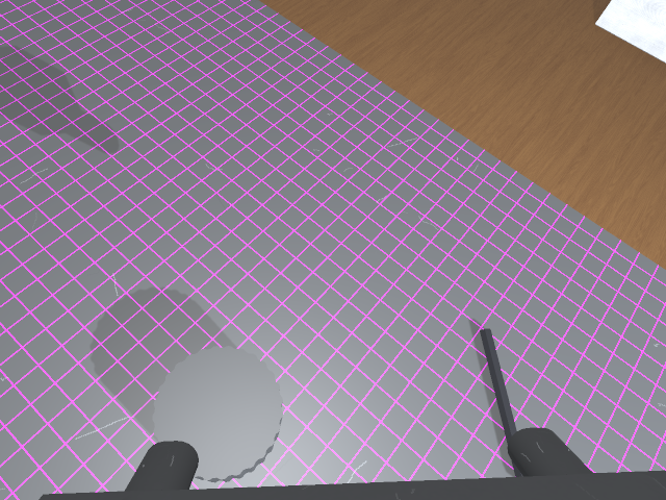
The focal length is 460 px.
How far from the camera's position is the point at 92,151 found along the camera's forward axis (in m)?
0.292

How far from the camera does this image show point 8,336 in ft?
0.762

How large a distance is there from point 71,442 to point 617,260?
1.088 ft

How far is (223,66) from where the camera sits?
344 mm

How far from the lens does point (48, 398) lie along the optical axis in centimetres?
22.1

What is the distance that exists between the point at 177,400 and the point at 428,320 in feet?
0.468

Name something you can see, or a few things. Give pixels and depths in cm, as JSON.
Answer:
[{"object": "cap", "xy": [221, 410], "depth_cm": 20.2}]

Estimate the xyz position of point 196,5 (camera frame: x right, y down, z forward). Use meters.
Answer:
(-0.111, -0.198, 0.372)

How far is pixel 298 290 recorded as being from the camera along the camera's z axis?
0.267 metres

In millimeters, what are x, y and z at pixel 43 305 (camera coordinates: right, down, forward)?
(-155, 30, 242)

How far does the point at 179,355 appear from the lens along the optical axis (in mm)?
240

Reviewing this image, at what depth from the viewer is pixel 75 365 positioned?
23.0cm

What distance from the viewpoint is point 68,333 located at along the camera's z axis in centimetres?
23.7

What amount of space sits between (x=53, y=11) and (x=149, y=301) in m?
0.257

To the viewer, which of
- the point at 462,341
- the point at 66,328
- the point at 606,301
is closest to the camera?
the point at 66,328

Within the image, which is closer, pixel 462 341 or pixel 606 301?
pixel 462 341
